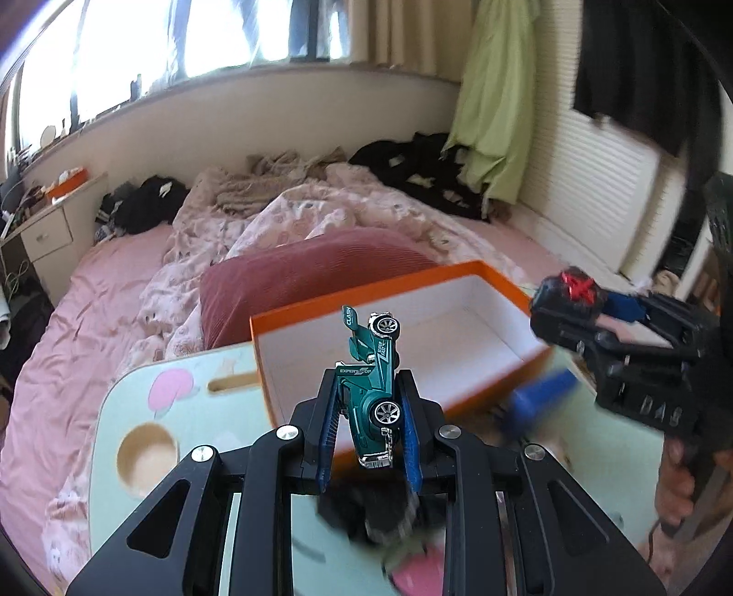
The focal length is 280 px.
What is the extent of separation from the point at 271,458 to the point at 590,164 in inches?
39.47

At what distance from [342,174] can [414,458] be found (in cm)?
100.2

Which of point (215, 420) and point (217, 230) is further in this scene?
point (217, 230)

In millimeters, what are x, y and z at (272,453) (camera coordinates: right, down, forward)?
(-27, 40, 66)

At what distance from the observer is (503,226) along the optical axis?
962mm

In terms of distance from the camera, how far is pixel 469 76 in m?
0.764

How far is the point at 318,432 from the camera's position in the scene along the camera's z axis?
77 millimetres

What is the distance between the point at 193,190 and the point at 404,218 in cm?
76.5

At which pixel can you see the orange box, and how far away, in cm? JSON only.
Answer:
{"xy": [458, 330], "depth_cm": 27.7}

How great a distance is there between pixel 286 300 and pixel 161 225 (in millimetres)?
945

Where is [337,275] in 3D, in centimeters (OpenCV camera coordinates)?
(-3.5, -3.4, 30.0)

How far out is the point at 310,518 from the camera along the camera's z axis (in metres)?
0.146

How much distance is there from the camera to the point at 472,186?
3.136ft

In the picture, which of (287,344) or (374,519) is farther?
(287,344)

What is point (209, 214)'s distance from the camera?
2.509ft

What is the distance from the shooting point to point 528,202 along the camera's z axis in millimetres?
875

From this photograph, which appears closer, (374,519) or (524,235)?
(374,519)

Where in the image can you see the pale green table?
[138,413]

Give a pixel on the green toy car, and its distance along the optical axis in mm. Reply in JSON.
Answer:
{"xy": [372, 390], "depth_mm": 107}

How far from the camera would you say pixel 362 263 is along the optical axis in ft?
1.018
